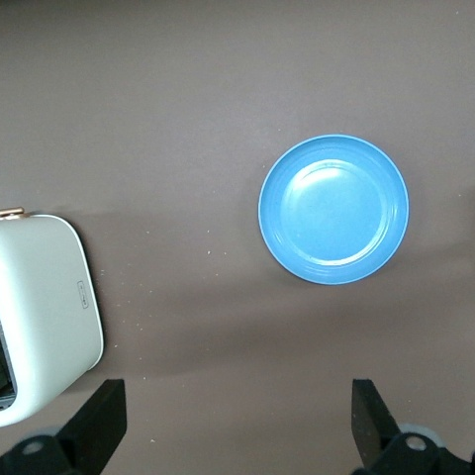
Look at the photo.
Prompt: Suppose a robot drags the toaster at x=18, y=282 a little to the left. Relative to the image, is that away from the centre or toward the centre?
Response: Away from the centre

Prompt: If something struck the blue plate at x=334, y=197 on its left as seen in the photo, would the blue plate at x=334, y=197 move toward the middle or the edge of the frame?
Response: The edge

